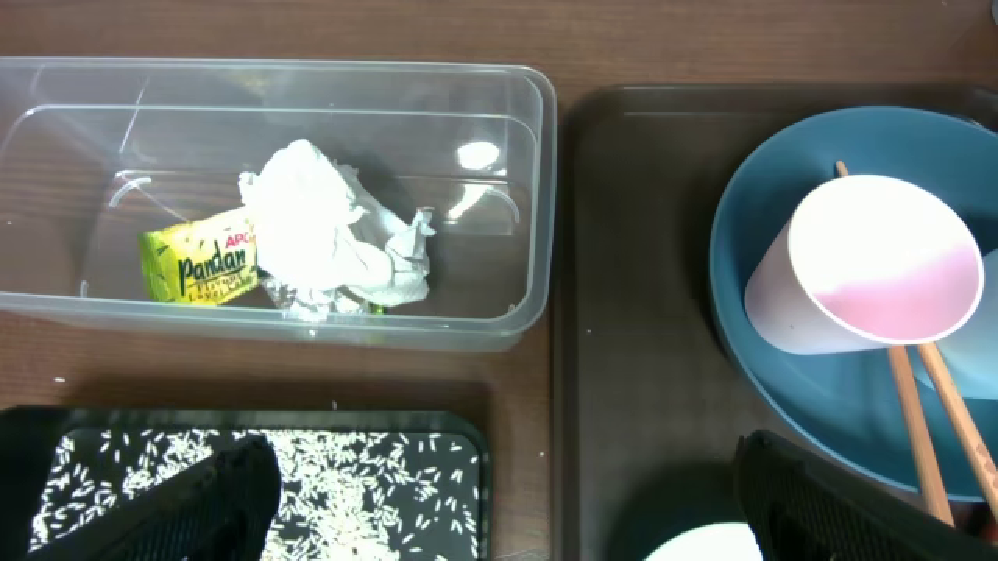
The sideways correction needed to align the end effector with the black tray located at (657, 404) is 86 millimetres to the right.
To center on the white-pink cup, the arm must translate right.
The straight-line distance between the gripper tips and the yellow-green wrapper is 287 millimetres.
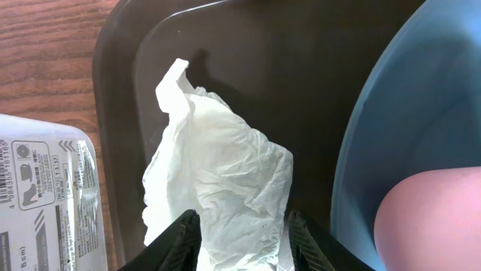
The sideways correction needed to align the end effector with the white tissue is 9 millimetres to the left.
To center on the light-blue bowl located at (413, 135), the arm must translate right.
